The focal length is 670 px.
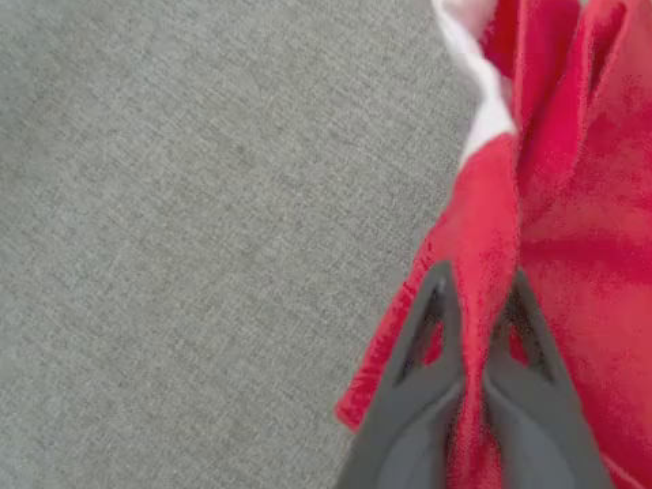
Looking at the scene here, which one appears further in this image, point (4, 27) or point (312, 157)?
point (4, 27)

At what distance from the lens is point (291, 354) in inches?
7.55

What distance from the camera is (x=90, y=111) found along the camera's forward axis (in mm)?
217

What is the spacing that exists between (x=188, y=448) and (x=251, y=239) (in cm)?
5.9

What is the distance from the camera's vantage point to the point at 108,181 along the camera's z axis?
213mm

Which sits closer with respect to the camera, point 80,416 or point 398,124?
point 398,124

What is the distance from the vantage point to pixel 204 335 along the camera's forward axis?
7.87 inches

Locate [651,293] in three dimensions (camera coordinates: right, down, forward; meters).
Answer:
(0.081, 0.013, 0.159)

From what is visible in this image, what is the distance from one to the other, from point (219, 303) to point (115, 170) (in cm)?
5.1

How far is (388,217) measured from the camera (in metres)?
0.19

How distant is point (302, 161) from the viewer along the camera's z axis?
0.646 feet

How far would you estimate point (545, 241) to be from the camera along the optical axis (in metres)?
0.16

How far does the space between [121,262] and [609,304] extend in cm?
13.7

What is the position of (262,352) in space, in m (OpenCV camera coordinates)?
(-0.017, 0.029, 0.194)

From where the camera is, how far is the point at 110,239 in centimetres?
21.1

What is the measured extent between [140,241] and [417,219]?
0.262ft

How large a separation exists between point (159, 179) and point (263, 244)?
0.04 meters

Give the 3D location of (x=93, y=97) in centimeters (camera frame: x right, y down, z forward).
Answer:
(-6.8, -4.5, 21.7)

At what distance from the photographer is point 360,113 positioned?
0.20 meters

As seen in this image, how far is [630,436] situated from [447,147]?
3.51 inches
